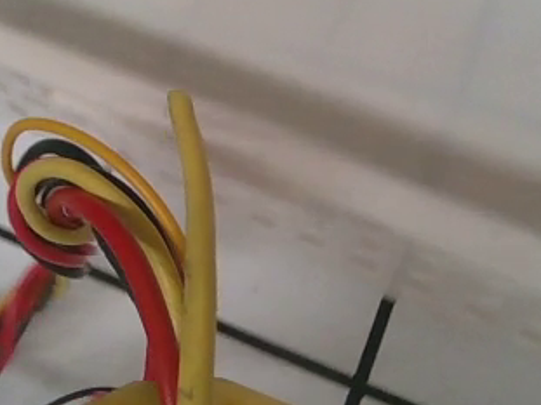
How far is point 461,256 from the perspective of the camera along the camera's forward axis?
0.13 metres

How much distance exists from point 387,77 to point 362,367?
9.9 centimetres

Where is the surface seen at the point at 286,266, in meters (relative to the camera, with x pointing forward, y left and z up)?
(0.216, -0.004, -0.019)

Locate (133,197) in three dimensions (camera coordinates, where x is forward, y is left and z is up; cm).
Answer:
(10.4, 2.1, 0.1)

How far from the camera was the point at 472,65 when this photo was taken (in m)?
0.24

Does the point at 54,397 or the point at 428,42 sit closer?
the point at 54,397

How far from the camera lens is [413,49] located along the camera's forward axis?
24.6 cm

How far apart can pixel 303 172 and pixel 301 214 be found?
0.122 feet

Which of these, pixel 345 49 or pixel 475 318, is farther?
pixel 345 49

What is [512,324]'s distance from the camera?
7.10 inches

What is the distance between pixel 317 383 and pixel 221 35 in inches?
5.01

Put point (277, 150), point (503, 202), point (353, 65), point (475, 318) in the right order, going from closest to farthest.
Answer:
point (277, 150) < point (475, 318) < point (503, 202) < point (353, 65)

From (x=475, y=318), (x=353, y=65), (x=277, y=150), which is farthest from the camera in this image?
(x=353, y=65)

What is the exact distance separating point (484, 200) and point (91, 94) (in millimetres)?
129

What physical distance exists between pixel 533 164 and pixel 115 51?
147 mm

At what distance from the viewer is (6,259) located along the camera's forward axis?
0.22m

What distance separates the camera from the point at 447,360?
203 millimetres

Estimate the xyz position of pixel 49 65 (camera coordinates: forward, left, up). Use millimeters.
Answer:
(152, 51, 32)

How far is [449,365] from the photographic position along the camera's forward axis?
0.664ft

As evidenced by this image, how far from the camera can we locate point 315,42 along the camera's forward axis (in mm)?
249

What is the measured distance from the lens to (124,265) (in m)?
0.10

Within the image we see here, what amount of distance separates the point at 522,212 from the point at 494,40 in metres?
0.07
